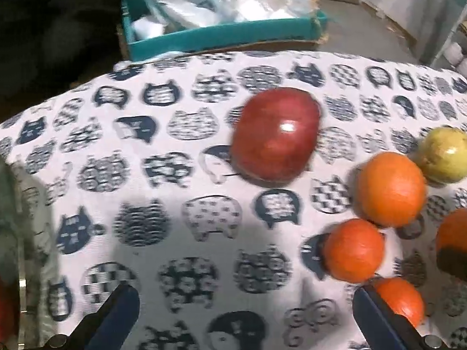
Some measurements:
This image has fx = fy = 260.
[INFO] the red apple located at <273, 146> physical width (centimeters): 5.3
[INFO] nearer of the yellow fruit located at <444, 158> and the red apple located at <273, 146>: red apple
